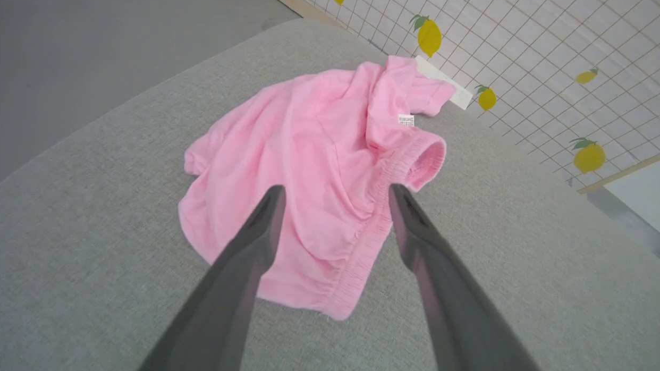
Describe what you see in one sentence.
A crumpled pink garment with a small white tag lies on a grey surface between two dark gripper fingers, with a white grid-patterned material decorated with lemons at the upper right.
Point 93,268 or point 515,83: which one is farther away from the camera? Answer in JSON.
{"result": "point 515,83"}
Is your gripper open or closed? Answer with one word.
Open
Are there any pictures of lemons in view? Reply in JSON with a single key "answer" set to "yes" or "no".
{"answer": "yes"}
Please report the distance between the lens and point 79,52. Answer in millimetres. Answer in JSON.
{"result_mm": 602}
